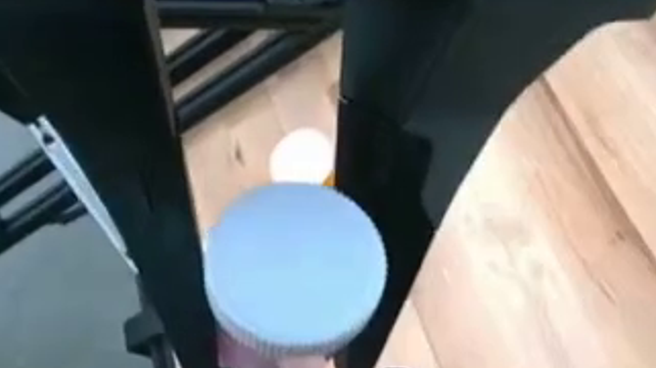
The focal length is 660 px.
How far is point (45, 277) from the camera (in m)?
1.972
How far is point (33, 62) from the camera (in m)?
0.084
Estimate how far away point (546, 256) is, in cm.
40.9
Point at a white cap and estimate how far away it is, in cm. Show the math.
Position in the image: (295, 268)
Edge pixels: (205, 269), (385, 269)
Span in pixels = 385 − 205 = 180 px
Real span ≈ 2.6 cm
Depth = focal length × real span ÷ span in pixels = 660 × 2.6 ÷ 180 = 9.5 cm
